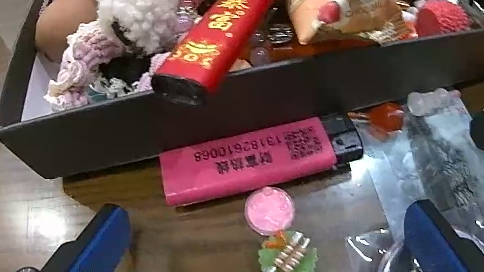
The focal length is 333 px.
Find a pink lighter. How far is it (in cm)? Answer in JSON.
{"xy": [247, 160], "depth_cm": 12.3}
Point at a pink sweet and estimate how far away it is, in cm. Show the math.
Position in the image: (269, 208)
Edges: (247, 221), (292, 200)
Apparent span = sqrt((292 - 247)^2 + (221 - 200)^2) = 50 px
Physical span ≈ 1.8 cm
Depth = focal length * physical span / apparent span = 333 * 1.8 / 50 = 12.0 cm
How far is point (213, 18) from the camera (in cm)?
10.8
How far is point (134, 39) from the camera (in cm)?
11.4
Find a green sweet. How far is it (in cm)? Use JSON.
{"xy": [288, 257], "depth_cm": 10.4}
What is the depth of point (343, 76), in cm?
12.0
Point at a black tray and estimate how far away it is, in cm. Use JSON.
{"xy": [146, 128], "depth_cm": 11.1}
